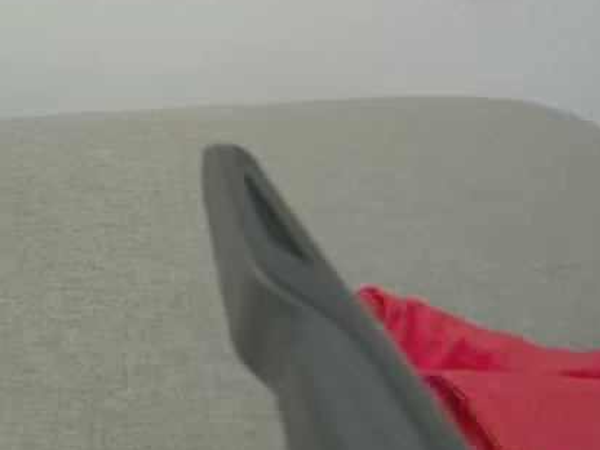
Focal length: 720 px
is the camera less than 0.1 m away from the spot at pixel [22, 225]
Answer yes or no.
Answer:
No.
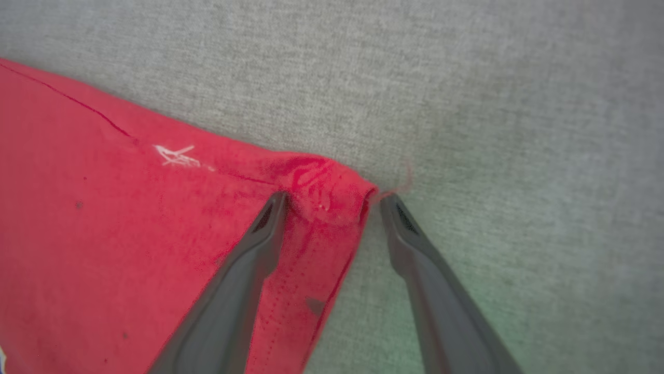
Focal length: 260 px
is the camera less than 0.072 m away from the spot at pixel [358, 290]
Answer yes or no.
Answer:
No.
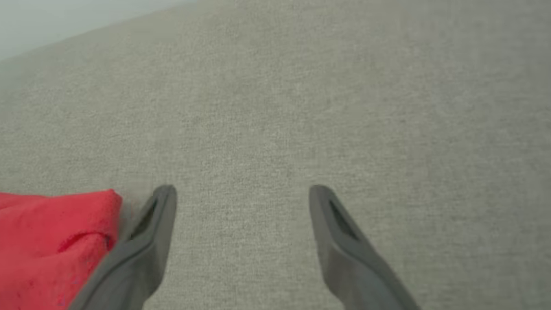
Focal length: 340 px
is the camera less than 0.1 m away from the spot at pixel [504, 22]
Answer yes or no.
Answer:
No.
